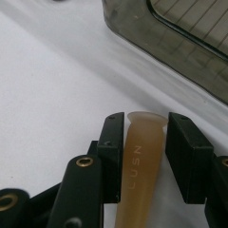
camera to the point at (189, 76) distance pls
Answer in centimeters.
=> Approx. 11.6 centimetres
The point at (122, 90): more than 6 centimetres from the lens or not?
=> Yes
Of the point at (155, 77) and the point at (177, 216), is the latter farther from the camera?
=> No
